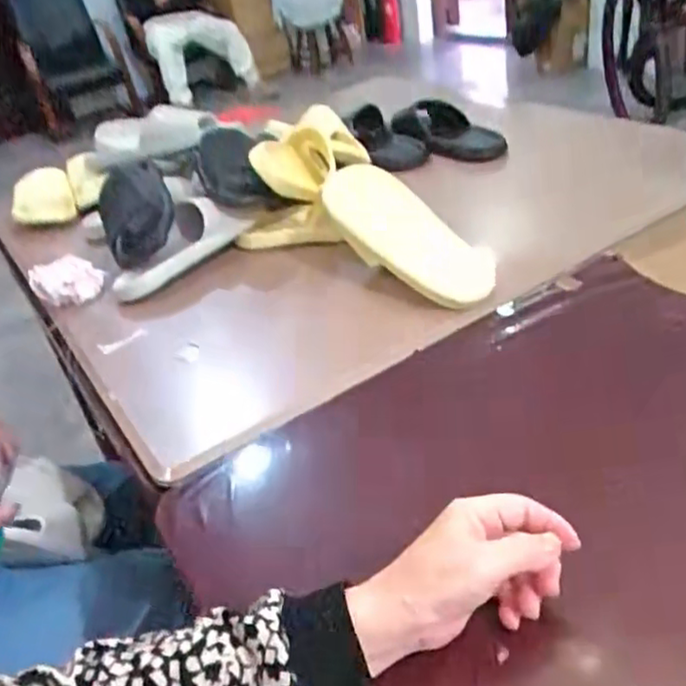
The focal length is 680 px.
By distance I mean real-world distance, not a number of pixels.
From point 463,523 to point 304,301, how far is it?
1.498ft

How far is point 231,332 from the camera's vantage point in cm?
82.8

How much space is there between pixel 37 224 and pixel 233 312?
0.483 meters

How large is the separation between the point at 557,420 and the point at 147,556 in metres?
0.551

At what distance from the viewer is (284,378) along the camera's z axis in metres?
0.802

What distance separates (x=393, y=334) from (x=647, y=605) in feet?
1.512

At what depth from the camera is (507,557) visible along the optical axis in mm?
400

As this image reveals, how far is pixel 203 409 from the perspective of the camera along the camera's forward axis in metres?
0.878

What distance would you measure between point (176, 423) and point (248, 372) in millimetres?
144

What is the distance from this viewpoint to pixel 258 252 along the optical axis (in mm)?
949

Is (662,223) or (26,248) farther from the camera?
(26,248)

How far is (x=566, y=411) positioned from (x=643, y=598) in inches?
10.89

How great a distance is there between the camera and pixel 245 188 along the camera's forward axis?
3.093 feet

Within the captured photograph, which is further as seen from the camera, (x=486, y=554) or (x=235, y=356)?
(x=235, y=356)

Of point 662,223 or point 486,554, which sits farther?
point 662,223

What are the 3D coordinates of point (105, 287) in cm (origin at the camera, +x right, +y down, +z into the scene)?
(-30.9, -7.1, 88.8)

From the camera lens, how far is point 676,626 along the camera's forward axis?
0.842 metres

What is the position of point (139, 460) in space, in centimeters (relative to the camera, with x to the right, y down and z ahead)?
(-19.6, 11.3, 66.1)

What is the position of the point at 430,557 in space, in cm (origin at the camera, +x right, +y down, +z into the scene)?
(5.1, 12.6, 40.1)

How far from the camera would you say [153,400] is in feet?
2.925

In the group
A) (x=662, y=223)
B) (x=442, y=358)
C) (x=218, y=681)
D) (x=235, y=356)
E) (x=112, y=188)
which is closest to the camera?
(x=218, y=681)

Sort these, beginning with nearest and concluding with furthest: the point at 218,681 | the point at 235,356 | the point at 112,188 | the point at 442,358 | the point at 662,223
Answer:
the point at 218,681
the point at 442,358
the point at 235,356
the point at 662,223
the point at 112,188

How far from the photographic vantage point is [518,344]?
728mm
